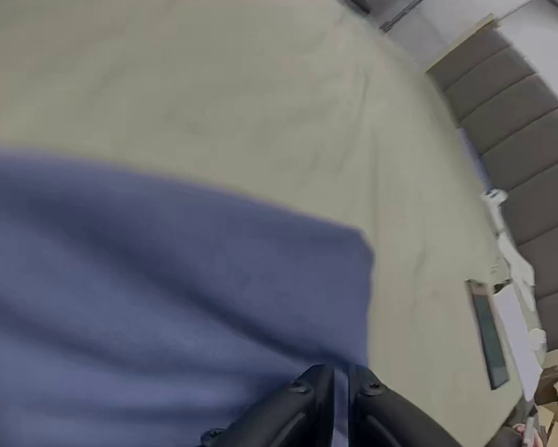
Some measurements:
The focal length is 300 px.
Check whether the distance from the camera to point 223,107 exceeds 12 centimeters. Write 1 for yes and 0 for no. 1
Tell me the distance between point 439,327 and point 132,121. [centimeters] 34.7 centimeters
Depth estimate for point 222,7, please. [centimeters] 32.5 centimeters
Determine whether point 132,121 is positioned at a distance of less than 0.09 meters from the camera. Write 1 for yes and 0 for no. 0
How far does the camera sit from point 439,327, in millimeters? 279 millimeters
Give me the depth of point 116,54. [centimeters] 20.0 centimeters
